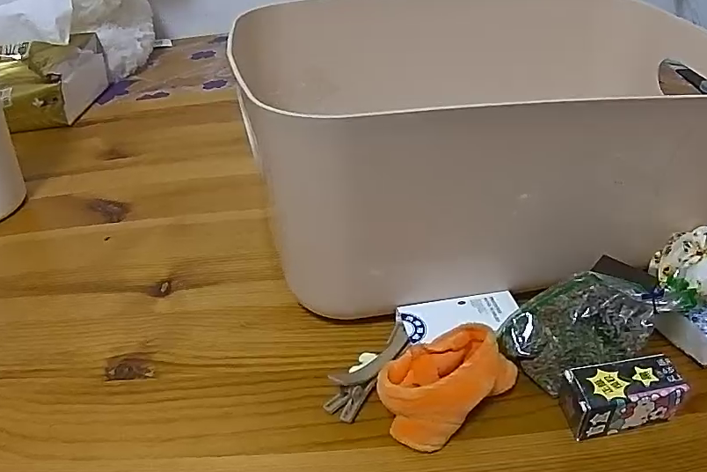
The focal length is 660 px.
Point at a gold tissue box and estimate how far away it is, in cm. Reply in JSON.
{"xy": [46, 84], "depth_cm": 50.4}
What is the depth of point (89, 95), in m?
0.556
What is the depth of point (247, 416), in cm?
28.4
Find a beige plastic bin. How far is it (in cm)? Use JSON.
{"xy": [447, 140], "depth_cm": 25.6}
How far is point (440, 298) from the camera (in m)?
0.320
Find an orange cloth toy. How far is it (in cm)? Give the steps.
Pixel: (432, 387)
Endpoints: (391, 425), (494, 337)
Size in pixels = √((494 − 391)² + (425 − 337)²) = 135 px
True size ≈ 5.8 cm
Distance = focal length × true size / size in pixels = 660 × 5.8 / 135 = 28.4 cm
